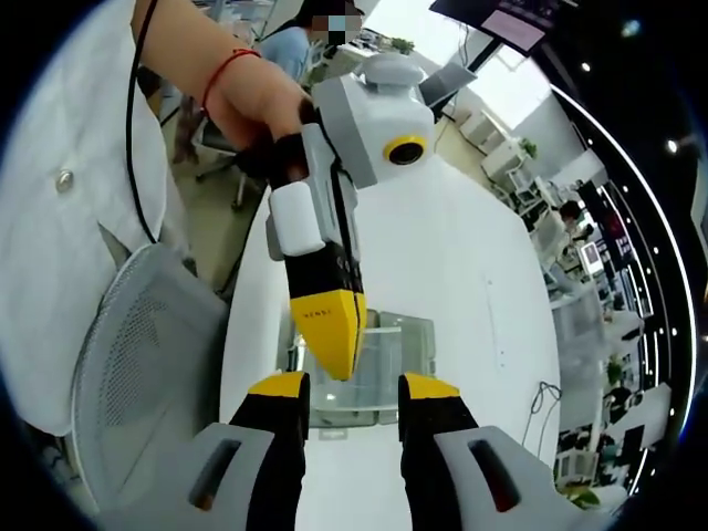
Say which is more distant from the camera: the point at column 507, row 283 or the point at column 397, row 163.
Options: the point at column 397, row 163 | the point at column 507, row 283
=> the point at column 507, row 283
Is the point at column 549, row 235 at a shallower depth than the point at column 477, row 178?
Options: No | Yes
=> Yes
Tell me: the point at column 481, row 397 or the point at column 507, row 166, which is nearer the camera?
Options: the point at column 507, row 166 | the point at column 481, row 397
=> the point at column 481, row 397
Quick one: depth of the point at column 471, row 164?
Options: 18 feet | 10 feet | 6 feet | 32 feet
=> 10 feet
